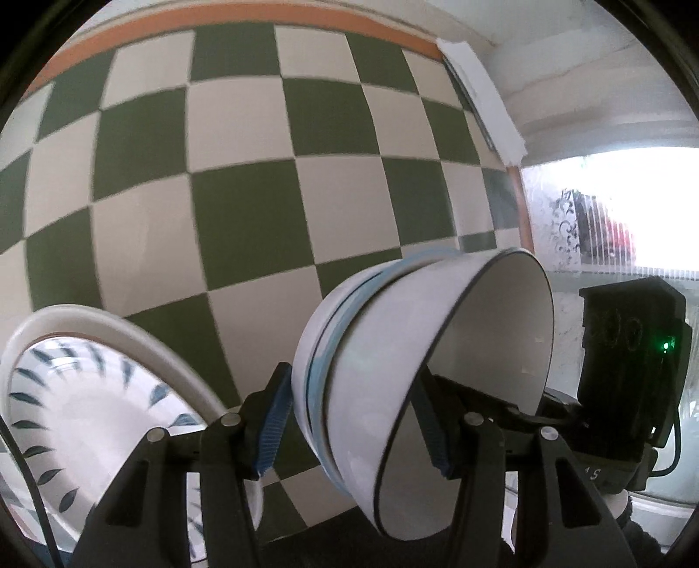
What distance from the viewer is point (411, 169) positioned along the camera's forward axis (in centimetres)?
21.4

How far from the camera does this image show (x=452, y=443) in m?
0.066

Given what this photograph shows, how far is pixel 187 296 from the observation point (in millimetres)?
142

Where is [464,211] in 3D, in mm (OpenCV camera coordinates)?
(116, -86, 250)

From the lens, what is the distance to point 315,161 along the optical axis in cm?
17.4

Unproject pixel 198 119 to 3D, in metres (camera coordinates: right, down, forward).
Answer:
(-0.104, -0.120, 0.131)

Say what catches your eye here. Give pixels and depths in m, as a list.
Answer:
- table [245,219]: 0.156 m

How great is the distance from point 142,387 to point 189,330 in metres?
0.048

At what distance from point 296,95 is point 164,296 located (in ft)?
0.563

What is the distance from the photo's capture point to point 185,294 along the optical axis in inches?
5.55

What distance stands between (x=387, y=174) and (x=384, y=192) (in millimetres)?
17

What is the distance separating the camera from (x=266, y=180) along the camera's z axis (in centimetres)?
15.9

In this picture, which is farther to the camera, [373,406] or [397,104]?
[397,104]

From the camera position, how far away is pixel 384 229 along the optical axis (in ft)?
0.673

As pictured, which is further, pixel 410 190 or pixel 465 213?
pixel 465 213

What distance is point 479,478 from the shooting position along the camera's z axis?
0.160 ft

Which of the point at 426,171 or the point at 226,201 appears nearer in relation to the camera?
the point at 226,201

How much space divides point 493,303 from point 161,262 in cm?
19.3
